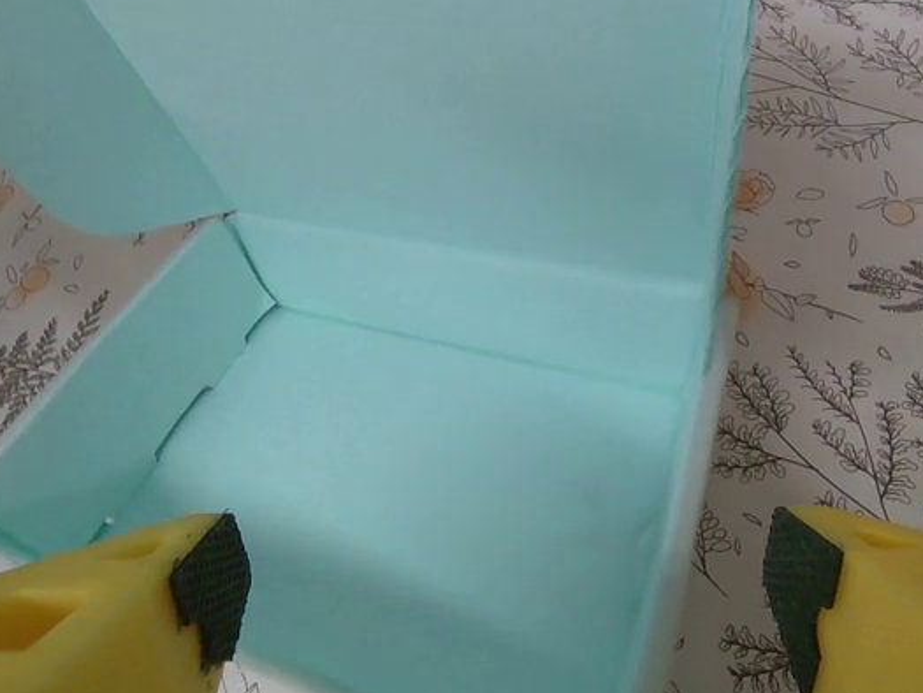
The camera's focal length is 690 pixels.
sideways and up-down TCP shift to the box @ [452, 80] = Left: 1 cm / up: 5 cm.
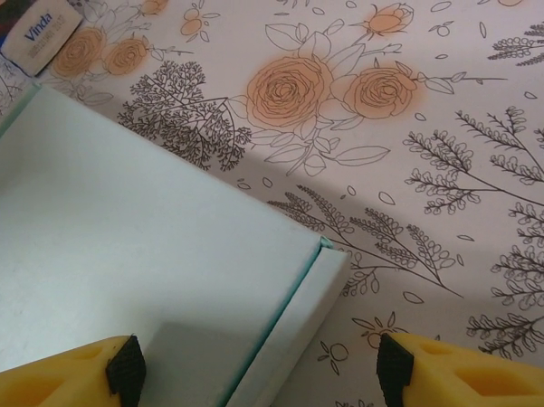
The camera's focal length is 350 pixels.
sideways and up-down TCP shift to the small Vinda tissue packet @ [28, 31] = Left: 14 cm / up: 8 cm.
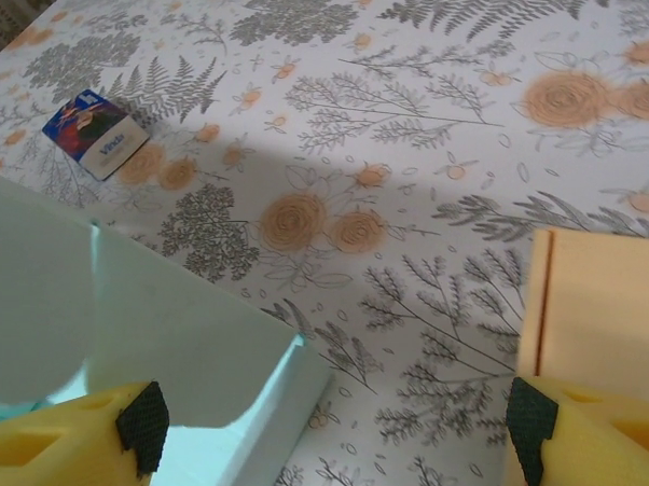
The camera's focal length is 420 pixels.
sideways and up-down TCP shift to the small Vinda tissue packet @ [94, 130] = Left: 17 cm / up: 1 cm.
